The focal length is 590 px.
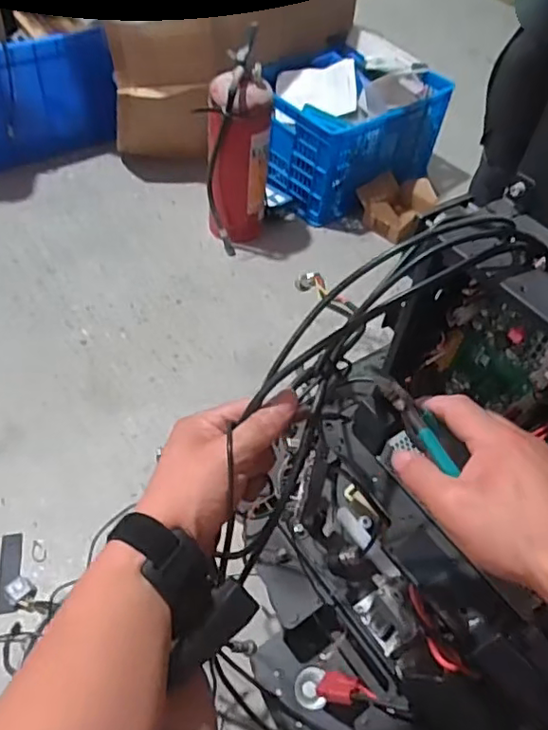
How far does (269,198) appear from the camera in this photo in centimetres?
149.7

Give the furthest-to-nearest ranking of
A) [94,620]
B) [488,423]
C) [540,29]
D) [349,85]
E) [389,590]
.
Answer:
[349,85]
[389,590]
[540,29]
[488,423]
[94,620]

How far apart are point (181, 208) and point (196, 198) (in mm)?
49

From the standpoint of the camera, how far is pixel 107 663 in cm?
31.2

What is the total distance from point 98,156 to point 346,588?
4.610 feet

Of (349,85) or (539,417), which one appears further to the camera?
(349,85)

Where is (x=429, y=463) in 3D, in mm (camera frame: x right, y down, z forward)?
(102, 64, 384)

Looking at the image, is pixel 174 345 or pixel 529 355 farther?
pixel 174 345

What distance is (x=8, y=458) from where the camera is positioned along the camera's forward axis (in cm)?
102.6

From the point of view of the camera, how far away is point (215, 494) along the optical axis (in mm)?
364

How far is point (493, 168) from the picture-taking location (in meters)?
0.50

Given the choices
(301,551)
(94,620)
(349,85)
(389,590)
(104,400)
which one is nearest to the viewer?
(94,620)

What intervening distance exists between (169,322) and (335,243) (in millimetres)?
494

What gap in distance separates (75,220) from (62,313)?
1.065 ft

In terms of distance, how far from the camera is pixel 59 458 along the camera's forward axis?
40.94 inches

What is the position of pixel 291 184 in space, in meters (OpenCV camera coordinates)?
(0.045, -0.464, 1.506)

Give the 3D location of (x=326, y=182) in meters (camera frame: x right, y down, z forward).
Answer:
(0.128, -0.444, 1.426)

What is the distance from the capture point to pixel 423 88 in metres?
1.49

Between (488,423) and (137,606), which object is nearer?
(137,606)

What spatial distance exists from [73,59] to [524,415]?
1.47 metres

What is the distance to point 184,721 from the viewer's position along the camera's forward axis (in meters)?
0.35

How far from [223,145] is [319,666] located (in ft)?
3.33

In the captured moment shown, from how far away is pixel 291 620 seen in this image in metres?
0.75
